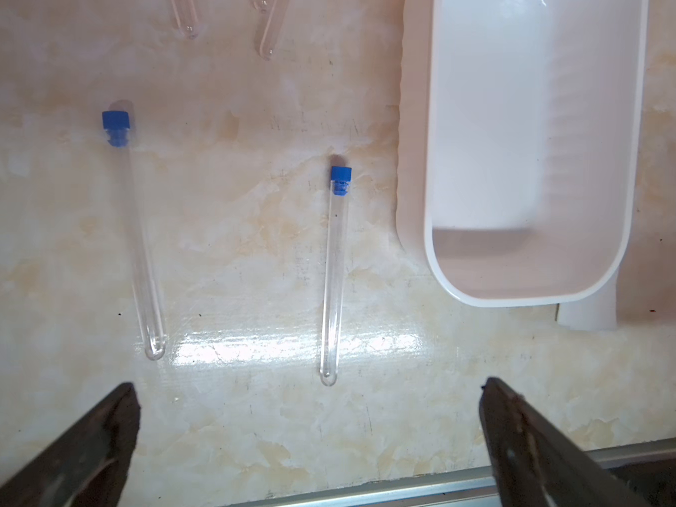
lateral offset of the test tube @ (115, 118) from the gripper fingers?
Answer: 4.8 inches left
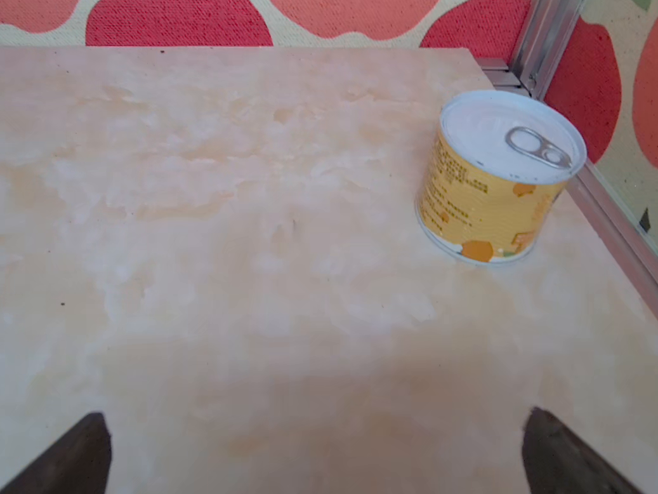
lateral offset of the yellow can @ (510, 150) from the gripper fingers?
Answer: 4.0 inches right
